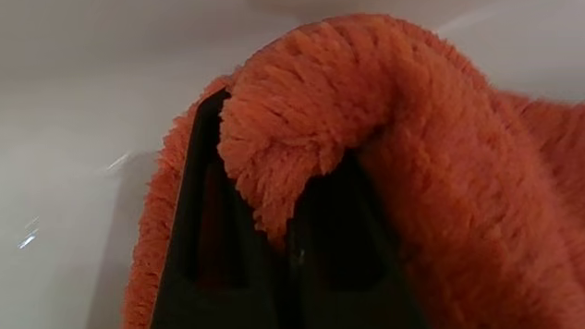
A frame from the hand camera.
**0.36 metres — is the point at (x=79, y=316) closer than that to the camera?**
yes

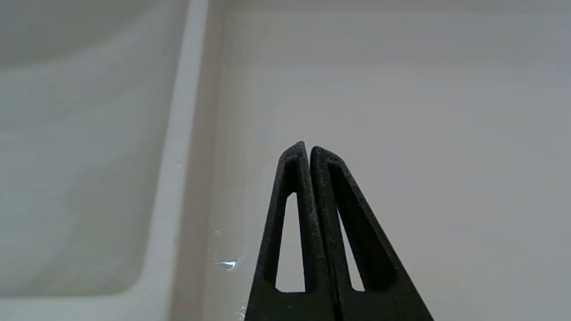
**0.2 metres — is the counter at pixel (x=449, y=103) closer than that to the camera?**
no

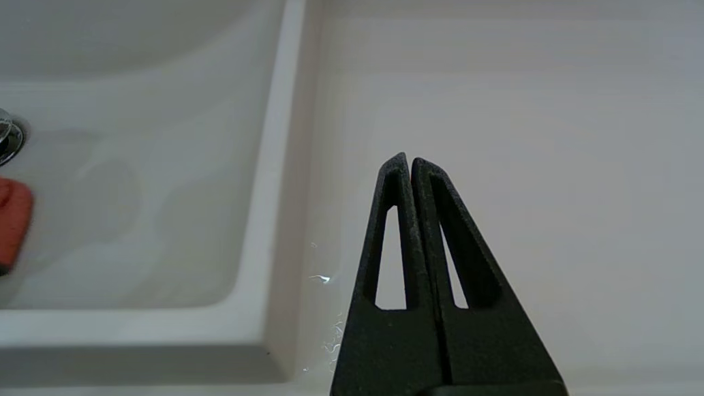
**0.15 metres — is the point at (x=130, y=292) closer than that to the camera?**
no

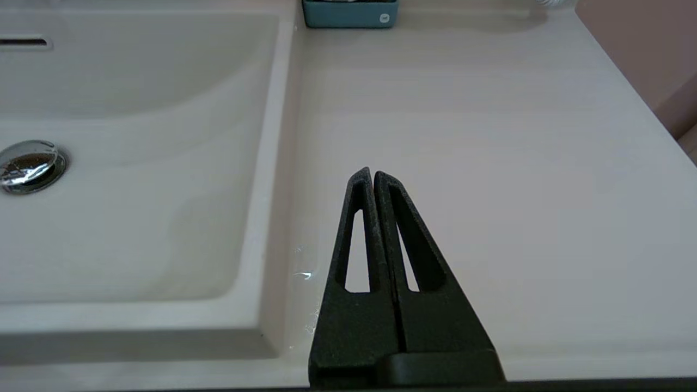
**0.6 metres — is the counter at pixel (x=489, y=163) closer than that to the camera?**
yes

